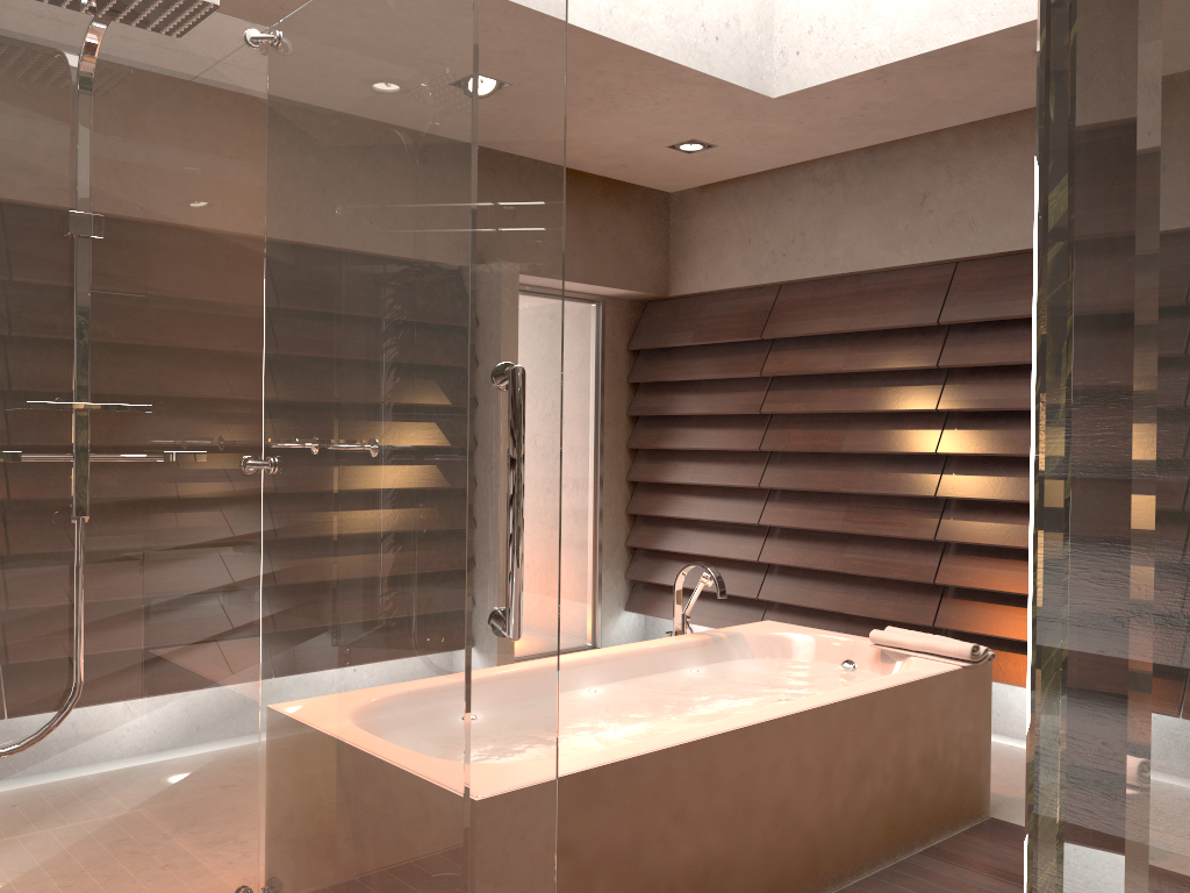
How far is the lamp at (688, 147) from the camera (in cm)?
461.0
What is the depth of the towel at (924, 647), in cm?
334.4
